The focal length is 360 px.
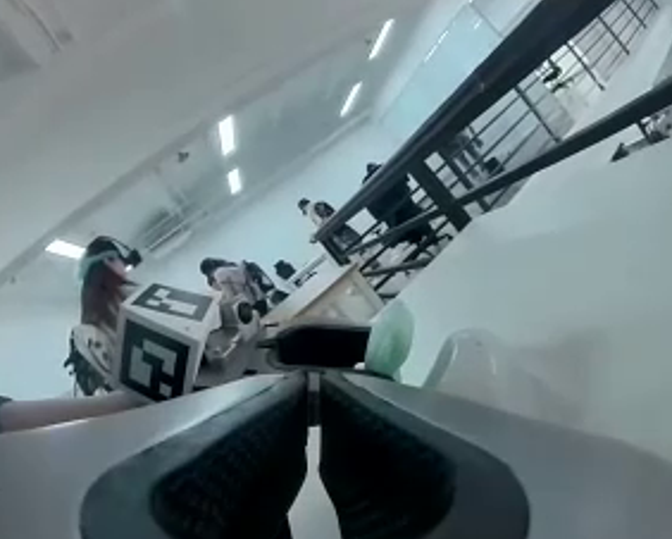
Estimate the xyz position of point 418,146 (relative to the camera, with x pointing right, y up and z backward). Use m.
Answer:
(0.204, 0.295, -0.834)

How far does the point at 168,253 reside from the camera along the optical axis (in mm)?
4987

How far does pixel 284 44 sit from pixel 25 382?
4683mm

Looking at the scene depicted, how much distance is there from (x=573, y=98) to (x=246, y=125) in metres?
4.745

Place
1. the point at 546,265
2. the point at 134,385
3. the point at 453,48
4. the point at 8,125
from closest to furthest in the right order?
the point at 134,385
the point at 546,265
the point at 8,125
the point at 453,48

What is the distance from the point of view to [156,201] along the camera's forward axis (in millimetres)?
4770

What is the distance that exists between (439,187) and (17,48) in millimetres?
3061

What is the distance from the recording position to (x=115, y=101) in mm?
2138

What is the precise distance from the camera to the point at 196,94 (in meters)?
2.297

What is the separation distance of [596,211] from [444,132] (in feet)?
1.396

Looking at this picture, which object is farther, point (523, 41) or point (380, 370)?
point (523, 41)

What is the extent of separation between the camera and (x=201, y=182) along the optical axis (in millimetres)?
4927

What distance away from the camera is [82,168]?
2.084 metres

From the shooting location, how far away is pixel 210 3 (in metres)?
2.306

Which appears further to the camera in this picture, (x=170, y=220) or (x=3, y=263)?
(x=170, y=220)

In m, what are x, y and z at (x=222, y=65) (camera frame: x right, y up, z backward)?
(-0.853, 1.512, -2.344)

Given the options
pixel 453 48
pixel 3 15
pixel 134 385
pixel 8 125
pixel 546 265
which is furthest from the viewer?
pixel 453 48

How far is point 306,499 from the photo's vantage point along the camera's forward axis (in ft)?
1.132

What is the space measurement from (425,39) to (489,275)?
6.135 meters

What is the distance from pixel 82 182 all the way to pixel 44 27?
116.0 centimetres

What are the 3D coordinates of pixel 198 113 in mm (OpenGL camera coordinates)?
(-983, 1096, -2299)

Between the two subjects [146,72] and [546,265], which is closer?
[546,265]

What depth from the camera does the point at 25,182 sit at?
77.64 inches
